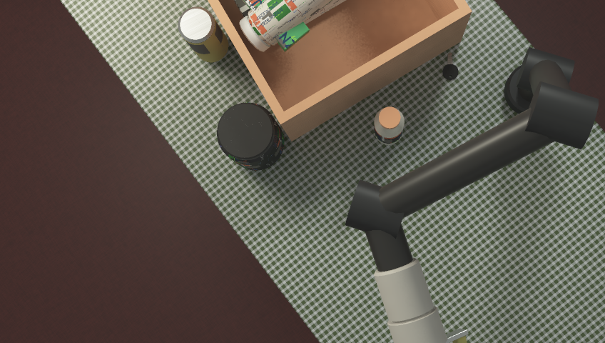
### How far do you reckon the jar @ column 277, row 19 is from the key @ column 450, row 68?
roughly 0.29 m

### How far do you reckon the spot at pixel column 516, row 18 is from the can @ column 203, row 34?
roughly 1.24 m

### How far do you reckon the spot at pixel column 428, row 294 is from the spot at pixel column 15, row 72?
roughly 1.64 m

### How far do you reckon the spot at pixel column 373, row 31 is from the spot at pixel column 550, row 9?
roughly 1.06 m

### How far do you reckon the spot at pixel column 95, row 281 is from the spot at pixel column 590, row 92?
roughly 1.32 m

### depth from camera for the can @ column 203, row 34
roughly 1.32 m

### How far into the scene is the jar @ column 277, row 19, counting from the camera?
roughly 1.30 m

